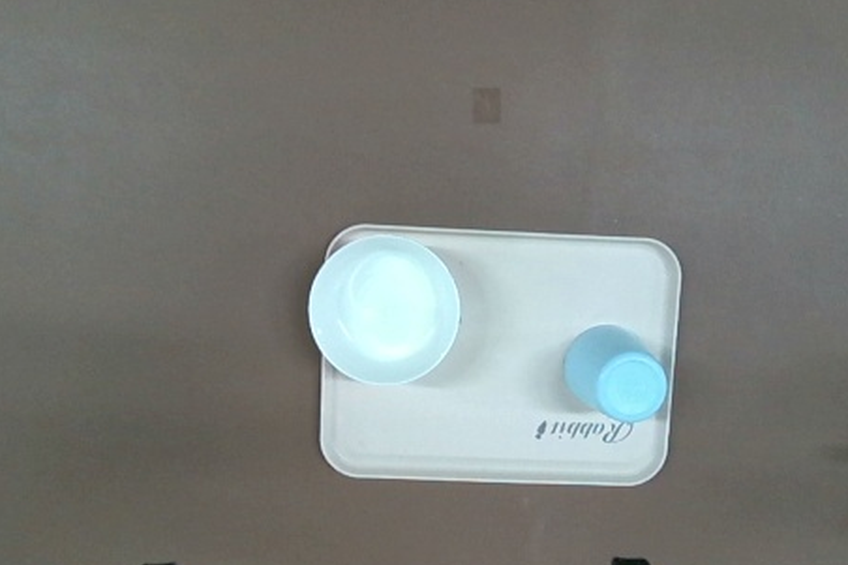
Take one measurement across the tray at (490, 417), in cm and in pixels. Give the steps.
True span ≈ 22.0 cm
Opposite edges: (493, 481), (505, 231)
Span in pixels = √((505 − 493)² + (481 − 231)²) = 250 px
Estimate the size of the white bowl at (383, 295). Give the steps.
True span ≈ 12.0 cm
Opposite edges: (383, 235), (383, 383)
Span in pixels = 383 − 235 = 148 px
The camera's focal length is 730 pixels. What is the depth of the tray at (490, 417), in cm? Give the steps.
Distance from the camera = focal length × true span / span in pixels = 730 × 22.0 / 250 = 64.2 cm
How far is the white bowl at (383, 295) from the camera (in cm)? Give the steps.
Distance from the camera = focal length × true span / span in pixels = 730 × 12.0 / 148 = 59.2 cm
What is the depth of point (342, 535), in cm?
64.6
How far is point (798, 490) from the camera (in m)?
0.66
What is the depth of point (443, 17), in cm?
60.5
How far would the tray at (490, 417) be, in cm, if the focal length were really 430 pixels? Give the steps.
Distance from the camera = focal length × true span / span in pixels = 430 × 22.0 / 250 = 37.8 cm
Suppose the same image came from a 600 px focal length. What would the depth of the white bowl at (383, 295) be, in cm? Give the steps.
Distance from the camera = focal length × true span / span in pixels = 600 × 12.0 / 148 = 48.6 cm
